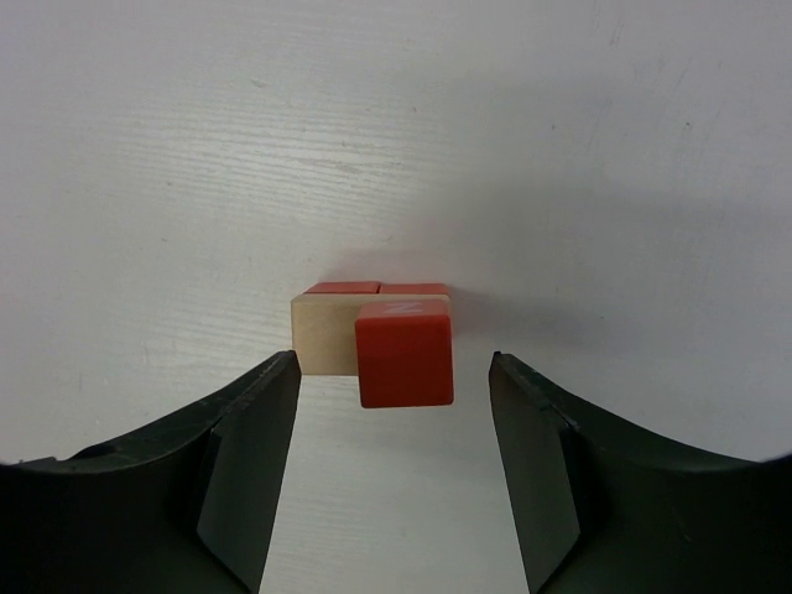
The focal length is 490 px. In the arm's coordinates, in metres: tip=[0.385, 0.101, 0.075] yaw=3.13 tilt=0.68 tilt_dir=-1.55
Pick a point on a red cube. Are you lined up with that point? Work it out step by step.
Red cube: at (405, 361)
Spot straight below the gripper: (391, 362)
Error right in the picture ≈ 0.004 m
Error up in the picture ≈ 0.000 m
Picture right, in the arm's axes = (cos(yaw), sin(yaw)) = (cos(3.13), sin(3.13)) = (-1.000, 0.012)
Picture up, in the arm's axes = (-sin(yaw), cos(yaw)) = (-0.012, -1.000)
Move = error right × picture right + error up × picture up = 0.004 × (-1.000, 0.012) + 0.000 × (-0.012, -1.000) = (-0.004, 0.000) m
Target = tip + move = (0.385, 0.101) + (-0.004, 0.000) = (0.381, 0.101) m
Distance to move = √((-0.004)² + 0.000²) = 0.004 m
Lined up (within 0.02 m)? 0.004 < 0.02, so yes
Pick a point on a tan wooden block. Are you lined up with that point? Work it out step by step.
Tan wooden block: at (323, 316)
Spot straight below the gripper: (391, 362)
Error right in the picture ≈ -0.026 m
Error up in the picture ≈ 0.008 m
Picture right, in the arm's axes = (cos(yaw), sin(yaw)) = (cos(3.13), sin(3.13)) = (-1.000, 0.012)
Picture up, in the arm's axes = (-sin(yaw), cos(yaw)) = (-0.012, -1.000)
Move = error right × picture right + error up × picture up = -0.026 × (-1.000, 0.012) + 0.008 × (-0.012, -1.000) = (0.026, -0.008) m
Target = tip + move = (0.385, 0.101) + (0.026, -0.008) = (0.411, 0.093) m
Distance to move = √(0.026² + (-0.008)²) = 0.027 m
Lined up (within 0.02 m)? 0.027 ≥ 0.02, so no
